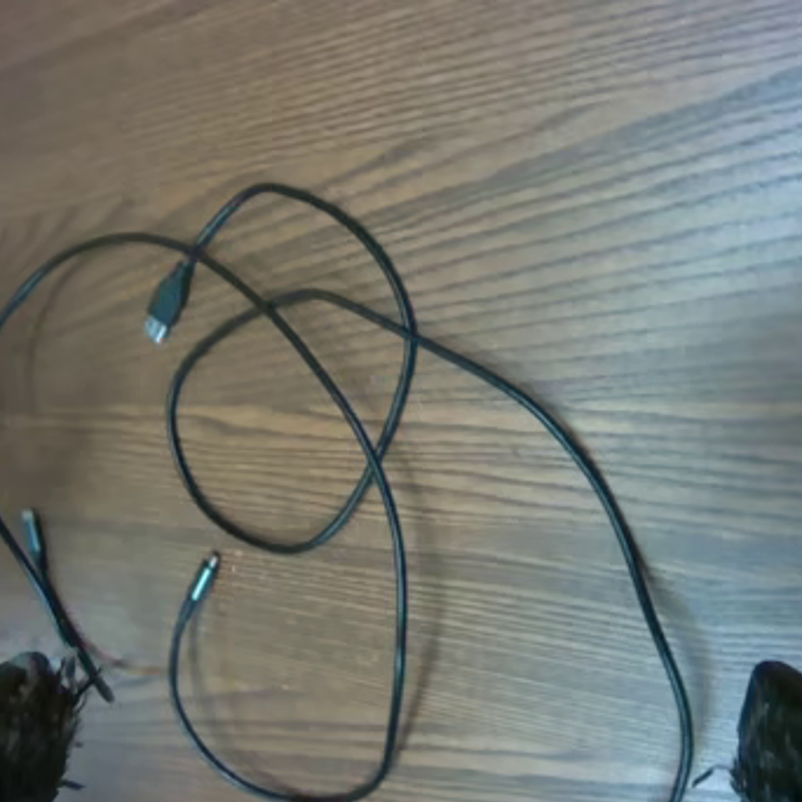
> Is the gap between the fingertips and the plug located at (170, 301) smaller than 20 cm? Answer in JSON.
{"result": false}
